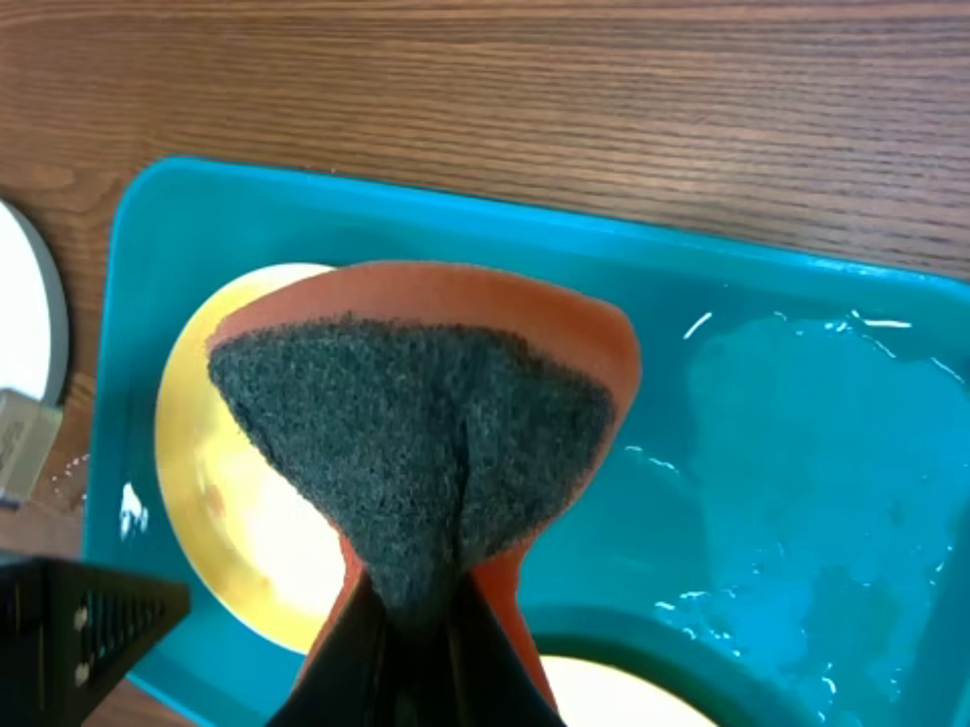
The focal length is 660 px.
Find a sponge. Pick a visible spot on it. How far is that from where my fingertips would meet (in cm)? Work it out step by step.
Where the fingertips would meet: at (412, 601), depth ≈ 9.5 cm
Sponge: at (427, 380), depth ≈ 8.0 cm
Forward = object depth - fingertip depth = 8.0 - 9.5 = -1.5 cm
Right of the fingertips ≈ 0.2 cm
Down from the fingertips ≈ -3.2 cm
Straight-line distance = √(forward² + right² + down²) = √((-1.5)² + 0.2² + (-3.2)²) = 3.5 cm
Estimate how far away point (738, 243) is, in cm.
23.5
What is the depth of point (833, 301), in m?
0.226
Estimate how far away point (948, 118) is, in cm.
21.2
